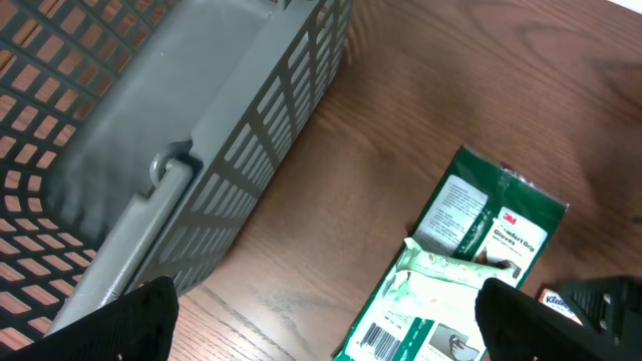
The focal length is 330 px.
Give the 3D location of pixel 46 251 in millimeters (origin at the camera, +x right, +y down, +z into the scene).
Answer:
(-271, 68, 314)

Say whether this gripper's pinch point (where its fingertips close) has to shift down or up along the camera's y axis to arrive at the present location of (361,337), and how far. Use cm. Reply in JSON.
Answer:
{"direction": "down", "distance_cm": 14.0}

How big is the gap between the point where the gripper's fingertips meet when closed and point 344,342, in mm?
311

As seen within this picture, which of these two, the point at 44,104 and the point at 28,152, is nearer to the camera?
the point at 44,104

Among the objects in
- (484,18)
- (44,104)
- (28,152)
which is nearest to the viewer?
(44,104)

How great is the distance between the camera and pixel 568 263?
38.0 cm

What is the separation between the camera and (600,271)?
377 millimetres

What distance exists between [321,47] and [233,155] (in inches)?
4.68

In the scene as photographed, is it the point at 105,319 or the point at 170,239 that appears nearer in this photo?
the point at 105,319

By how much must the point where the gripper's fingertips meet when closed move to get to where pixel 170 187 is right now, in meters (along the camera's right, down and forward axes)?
(-0.063, -0.031, 0.039)

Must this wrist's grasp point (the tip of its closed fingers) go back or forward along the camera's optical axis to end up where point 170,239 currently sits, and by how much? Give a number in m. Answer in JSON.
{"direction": "forward", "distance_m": 0.067}

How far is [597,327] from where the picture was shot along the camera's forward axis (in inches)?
10.44

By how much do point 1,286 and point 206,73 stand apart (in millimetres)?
291

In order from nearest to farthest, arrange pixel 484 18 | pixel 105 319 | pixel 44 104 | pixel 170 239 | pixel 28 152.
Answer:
pixel 105 319 < pixel 170 239 < pixel 44 104 < pixel 28 152 < pixel 484 18

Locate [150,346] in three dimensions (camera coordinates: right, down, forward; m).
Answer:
(-0.046, 0.044, 0.086)

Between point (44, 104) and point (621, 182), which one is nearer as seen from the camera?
point (44, 104)

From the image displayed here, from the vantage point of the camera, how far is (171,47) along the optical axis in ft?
1.387

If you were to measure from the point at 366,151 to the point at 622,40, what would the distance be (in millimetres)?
382

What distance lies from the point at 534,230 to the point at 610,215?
10.5cm

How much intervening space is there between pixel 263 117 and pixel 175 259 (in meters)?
0.103

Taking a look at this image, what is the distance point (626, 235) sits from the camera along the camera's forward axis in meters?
0.384

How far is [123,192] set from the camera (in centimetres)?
38.9

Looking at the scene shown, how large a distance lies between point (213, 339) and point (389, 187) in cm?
27.5

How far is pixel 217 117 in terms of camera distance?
140 millimetres

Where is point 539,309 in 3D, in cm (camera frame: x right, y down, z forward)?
(4.8, 2.9, 7.2)

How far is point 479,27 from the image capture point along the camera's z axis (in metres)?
0.445

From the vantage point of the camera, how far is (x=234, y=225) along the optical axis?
1.021 feet
